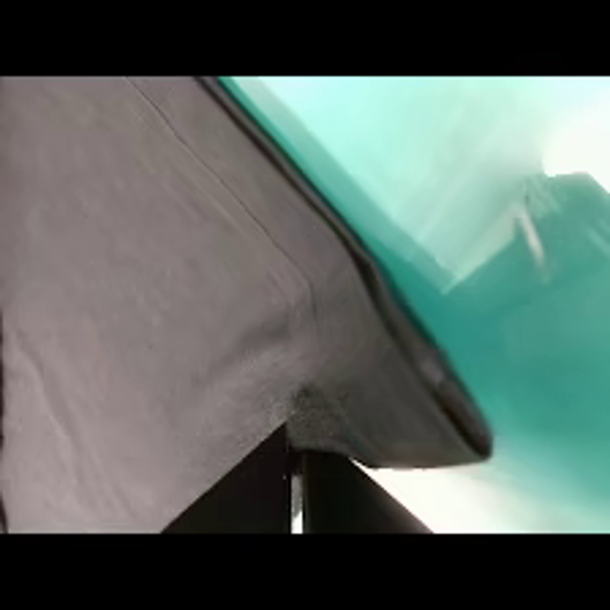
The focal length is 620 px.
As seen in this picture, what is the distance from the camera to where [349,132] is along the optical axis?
4.49 inches

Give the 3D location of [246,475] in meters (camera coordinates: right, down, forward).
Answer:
(-0.004, 0.028, 0.130)

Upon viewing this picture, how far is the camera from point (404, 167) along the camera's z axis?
111 mm

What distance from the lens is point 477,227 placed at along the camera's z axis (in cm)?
10.7

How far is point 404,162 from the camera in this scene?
0.110m

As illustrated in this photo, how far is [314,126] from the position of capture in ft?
0.388

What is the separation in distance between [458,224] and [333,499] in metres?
0.055

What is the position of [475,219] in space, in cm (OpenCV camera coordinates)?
(3.6, -2.1, 10.7)

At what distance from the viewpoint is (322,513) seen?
0.114 meters

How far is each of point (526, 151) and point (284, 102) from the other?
0.153 ft

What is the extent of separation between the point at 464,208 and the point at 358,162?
0.071 ft

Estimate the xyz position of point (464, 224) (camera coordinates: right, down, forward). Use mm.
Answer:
(35, -20, 109)

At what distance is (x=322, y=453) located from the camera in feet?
0.464

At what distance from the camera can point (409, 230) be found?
116mm

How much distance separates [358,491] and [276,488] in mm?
16

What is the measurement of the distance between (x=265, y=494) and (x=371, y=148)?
0.068m

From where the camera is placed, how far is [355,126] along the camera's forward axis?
0.370 feet
